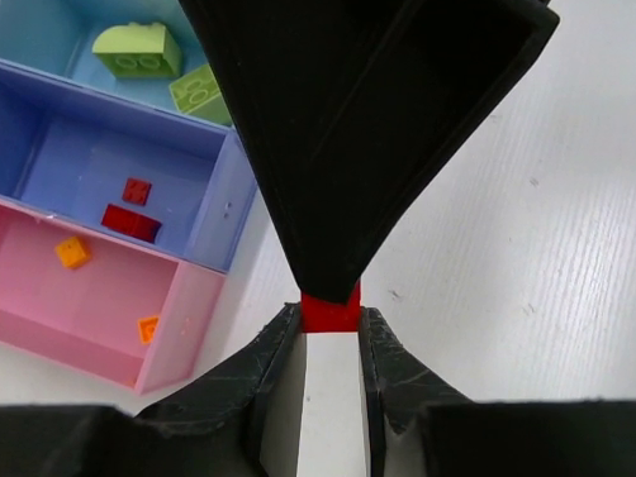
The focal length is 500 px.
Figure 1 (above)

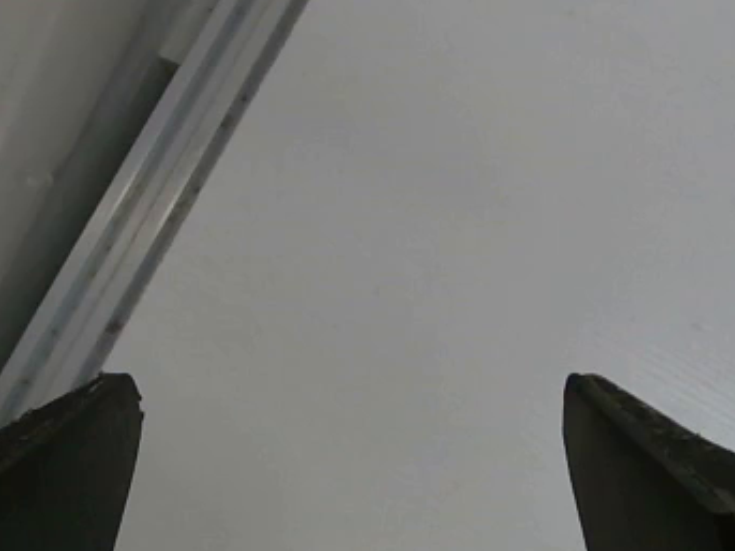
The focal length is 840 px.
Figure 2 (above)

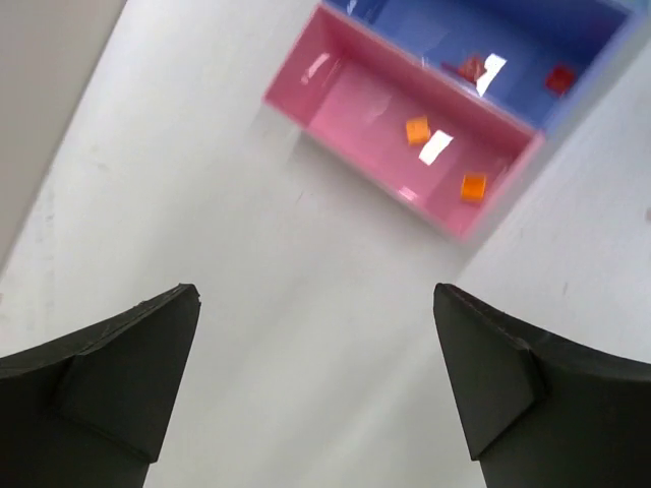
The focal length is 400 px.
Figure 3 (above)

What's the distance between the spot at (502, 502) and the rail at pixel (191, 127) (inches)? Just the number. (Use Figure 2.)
9.7
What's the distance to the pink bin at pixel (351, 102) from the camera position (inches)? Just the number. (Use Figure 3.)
12.7
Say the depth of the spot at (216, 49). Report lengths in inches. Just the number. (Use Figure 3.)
14.5
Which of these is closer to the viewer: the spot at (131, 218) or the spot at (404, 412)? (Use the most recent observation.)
spot at (404, 412)
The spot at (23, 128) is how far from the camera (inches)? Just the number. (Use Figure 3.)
15.9
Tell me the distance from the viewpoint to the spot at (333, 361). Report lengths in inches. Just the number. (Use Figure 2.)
15.9
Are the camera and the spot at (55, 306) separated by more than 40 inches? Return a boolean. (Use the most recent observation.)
false
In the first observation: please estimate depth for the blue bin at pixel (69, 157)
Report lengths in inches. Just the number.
14.2
